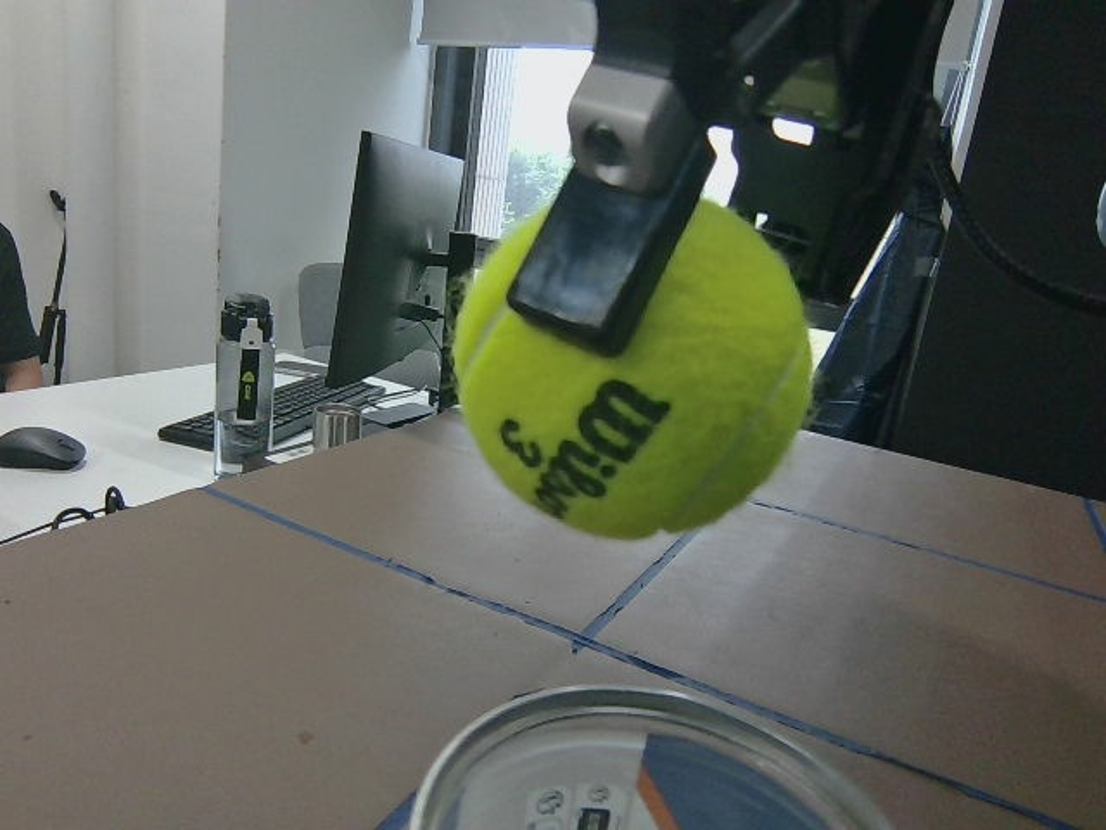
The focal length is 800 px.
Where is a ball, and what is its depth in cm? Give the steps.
Location: (640, 441)
Edges: (459, 387), (809, 357)
Size in pixels = √((809 - 459)² + (387 - 357)²) = 351 px
Actual size ≈ 6.2 cm
Distance = focal length · actual size / size in pixels = 800 · 6.2 / 351 = 14.1 cm
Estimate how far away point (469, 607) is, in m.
0.604
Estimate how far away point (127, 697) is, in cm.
45.4
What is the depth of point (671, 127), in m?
0.124
